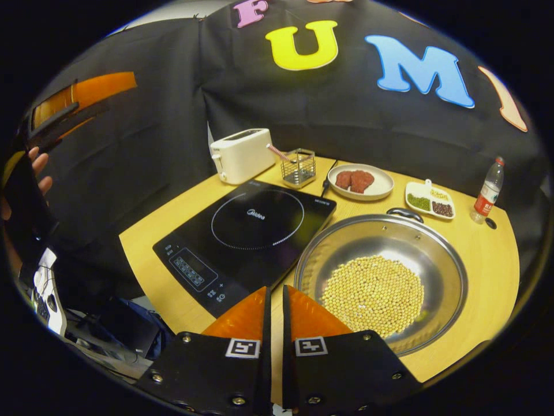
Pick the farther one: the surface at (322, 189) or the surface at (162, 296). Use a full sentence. Between the surface at (322, 189) and the surface at (162, 296), the more distant from the lens is the surface at (322, 189).
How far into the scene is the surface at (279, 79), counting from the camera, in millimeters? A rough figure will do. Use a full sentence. Judging by eye, the surface at (279, 79) is 605 mm from the camera.
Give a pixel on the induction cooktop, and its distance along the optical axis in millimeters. (246, 234), 355 mm
